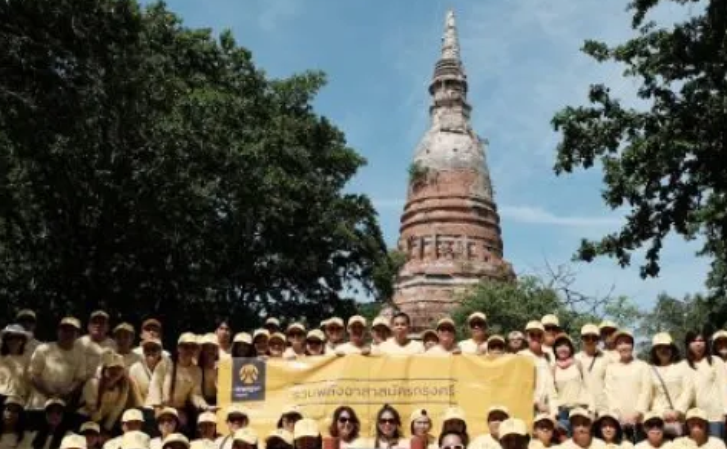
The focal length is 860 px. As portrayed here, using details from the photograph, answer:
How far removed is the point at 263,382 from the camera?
31.2ft

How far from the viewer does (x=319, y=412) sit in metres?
9.33

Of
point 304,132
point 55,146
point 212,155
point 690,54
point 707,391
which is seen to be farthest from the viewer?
point 304,132

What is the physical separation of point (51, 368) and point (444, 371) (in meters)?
4.08

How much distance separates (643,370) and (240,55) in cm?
1757

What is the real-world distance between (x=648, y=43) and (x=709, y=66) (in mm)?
1274

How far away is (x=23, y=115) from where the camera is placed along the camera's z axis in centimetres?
1256

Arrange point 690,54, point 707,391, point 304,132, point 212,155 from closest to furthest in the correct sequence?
point 707,391 → point 690,54 → point 212,155 → point 304,132

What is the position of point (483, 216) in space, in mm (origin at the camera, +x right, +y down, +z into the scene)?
(5660, -356, 40373)

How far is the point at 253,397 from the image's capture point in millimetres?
9478

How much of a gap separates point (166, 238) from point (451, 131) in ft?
85.6

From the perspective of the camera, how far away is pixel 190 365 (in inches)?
371

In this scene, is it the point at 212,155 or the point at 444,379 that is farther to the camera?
the point at 212,155

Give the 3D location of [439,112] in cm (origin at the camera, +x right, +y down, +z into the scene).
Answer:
(385, -565, 4371)

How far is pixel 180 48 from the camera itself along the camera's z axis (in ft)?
74.8

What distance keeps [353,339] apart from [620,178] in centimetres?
518

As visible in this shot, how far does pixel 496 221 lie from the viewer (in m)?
41.1

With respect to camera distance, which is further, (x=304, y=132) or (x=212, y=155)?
(x=304, y=132)

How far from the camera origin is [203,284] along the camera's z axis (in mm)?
20258

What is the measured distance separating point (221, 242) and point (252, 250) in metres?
1.63

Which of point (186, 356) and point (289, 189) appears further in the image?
point (289, 189)

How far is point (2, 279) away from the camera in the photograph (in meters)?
19.4

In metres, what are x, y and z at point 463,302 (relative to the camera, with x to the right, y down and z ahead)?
(3.93, 3.06, 33.56)
